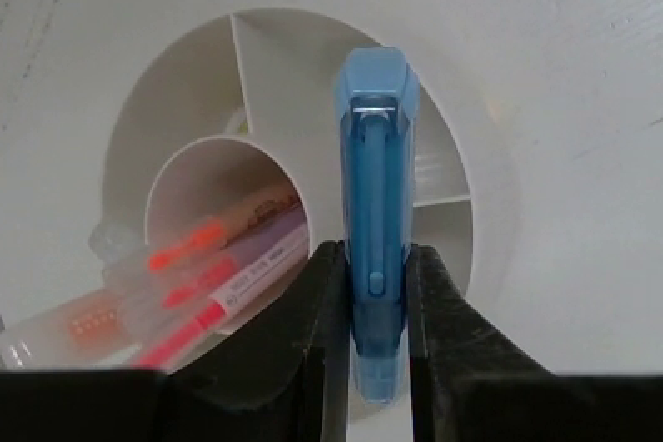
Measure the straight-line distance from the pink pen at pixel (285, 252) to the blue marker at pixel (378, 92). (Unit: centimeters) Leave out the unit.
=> 12.5
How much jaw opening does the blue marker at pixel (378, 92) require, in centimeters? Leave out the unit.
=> 1.2
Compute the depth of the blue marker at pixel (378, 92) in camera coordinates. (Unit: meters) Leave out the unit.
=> 0.107
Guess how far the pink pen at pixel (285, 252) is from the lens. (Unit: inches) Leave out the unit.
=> 8.7
